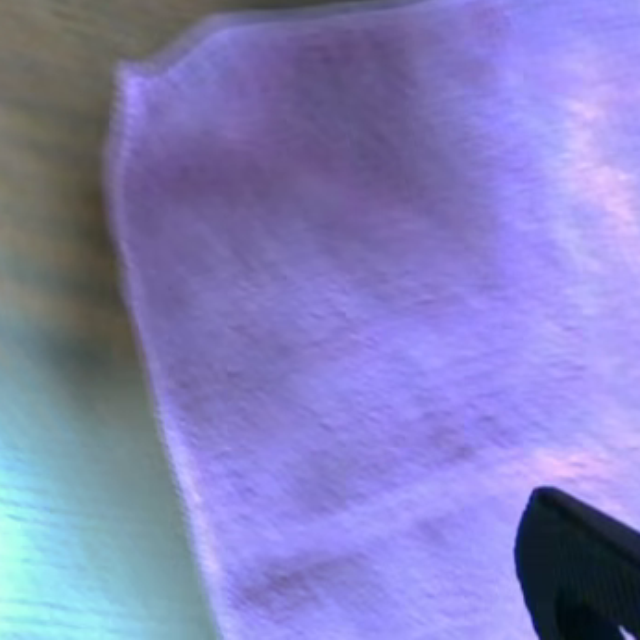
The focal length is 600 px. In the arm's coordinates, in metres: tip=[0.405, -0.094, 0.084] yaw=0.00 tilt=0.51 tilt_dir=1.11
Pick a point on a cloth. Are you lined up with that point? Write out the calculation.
Cloth: at (463, 185)
Spot straight below the gripper: (157, 414)
Gap right in the image ≈ 0.104 m
Gap up in the image ≈ 0.075 m
Image right, in the arm's axes = (cos(yaw), sin(yaw)) = (cos(0.00), sin(0.00)) = (1.000, 0.000)
Image up, in the arm's axes = (-sin(yaw), cos(yaw)) = (0.000, 1.000)
Move = gap right × image right + gap up × image up = 0.104 × (1.000, 0.000) + 0.075 × (0.000, 1.000) = (0.104, 0.075) m
New position = tip + move = (0.405, -0.094) + (0.104, 0.075) = (0.509, -0.019) m
Length of the move = √(0.104² + 0.075²) = 0.128 m
Lined up (within 0.02 m)? 0.128 ≥ 0.02, so no
